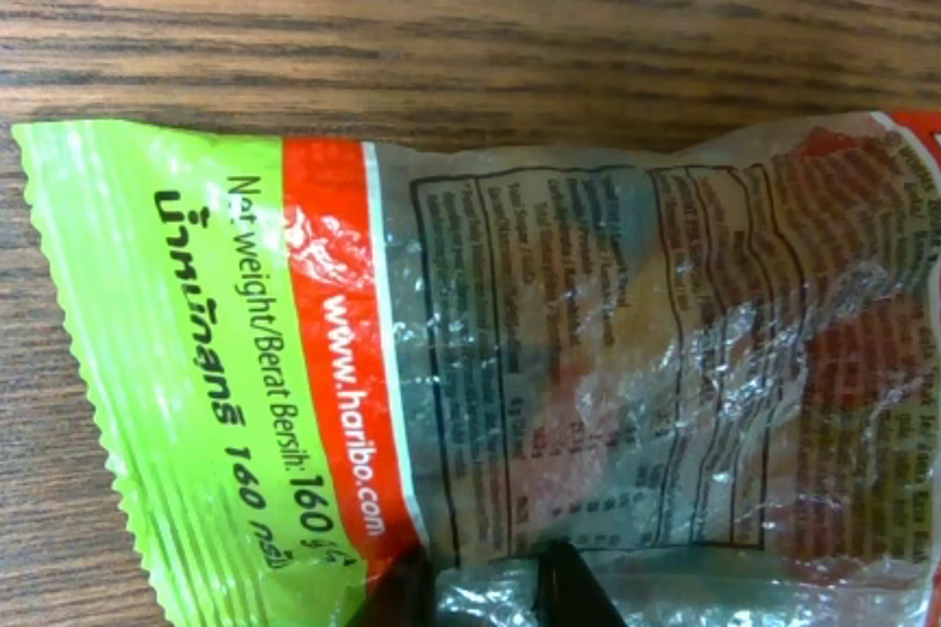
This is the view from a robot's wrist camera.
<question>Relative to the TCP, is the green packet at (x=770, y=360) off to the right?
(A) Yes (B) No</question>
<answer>(A) Yes</answer>
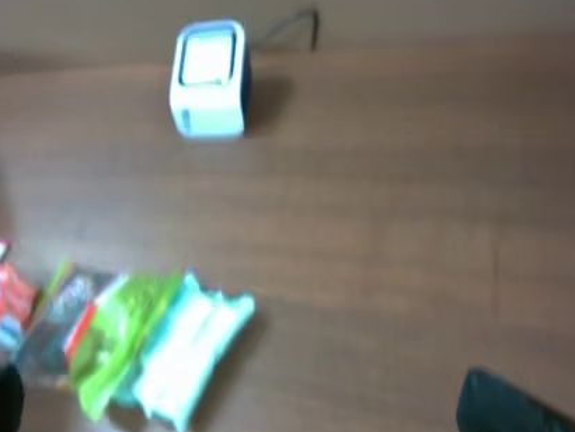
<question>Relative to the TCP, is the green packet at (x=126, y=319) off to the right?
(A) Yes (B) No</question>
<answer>(B) No</answer>
